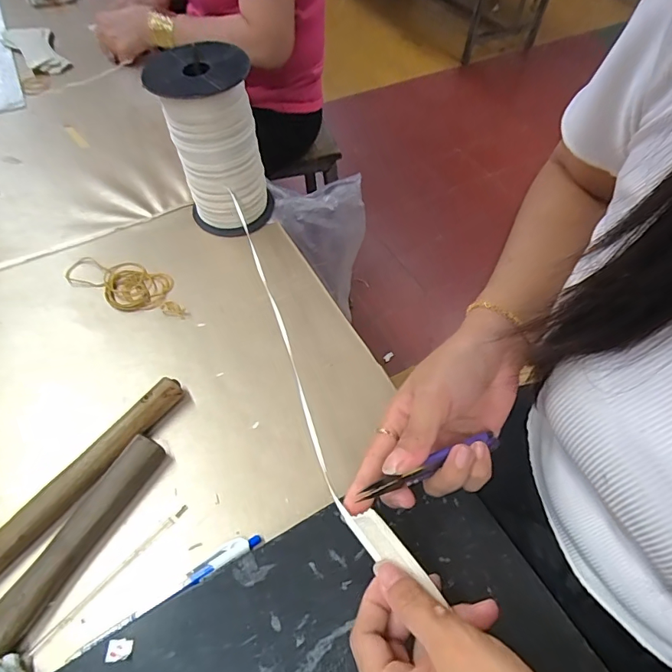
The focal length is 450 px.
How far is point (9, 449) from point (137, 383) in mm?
110

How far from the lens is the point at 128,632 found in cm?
28.7

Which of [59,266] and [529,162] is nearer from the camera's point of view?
[59,266]

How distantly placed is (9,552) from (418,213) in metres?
1.772

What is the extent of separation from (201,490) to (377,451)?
0.510 ft

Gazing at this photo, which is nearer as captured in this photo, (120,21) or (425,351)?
(120,21)

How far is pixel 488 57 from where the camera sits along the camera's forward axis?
2.319 meters

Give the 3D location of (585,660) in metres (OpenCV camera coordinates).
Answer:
(0.157, 0.204, 0.285)

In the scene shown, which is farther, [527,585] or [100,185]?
[100,185]

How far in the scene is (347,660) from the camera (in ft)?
0.925

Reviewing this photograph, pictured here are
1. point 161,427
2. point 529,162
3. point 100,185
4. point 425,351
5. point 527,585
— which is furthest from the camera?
point 529,162

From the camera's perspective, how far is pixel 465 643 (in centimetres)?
20.4

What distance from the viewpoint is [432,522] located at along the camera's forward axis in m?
0.330

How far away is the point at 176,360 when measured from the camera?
0.428 metres

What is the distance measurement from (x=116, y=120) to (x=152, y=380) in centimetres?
43.6

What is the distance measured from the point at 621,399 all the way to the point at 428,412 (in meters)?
0.103

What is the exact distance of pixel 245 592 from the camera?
30.1cm

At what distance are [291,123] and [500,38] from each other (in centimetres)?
198.9

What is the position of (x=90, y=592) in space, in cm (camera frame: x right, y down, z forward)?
(-17.3, 18.1, 31.9)

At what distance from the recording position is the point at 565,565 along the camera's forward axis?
32.3 centimetres

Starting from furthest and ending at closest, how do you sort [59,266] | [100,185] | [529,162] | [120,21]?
1. [529,162]
2. [120,21]
3. [100,185]
4. [59,266]

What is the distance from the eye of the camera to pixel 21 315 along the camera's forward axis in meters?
0.458

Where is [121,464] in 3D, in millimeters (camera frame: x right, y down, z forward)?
(-166, 99, 351)
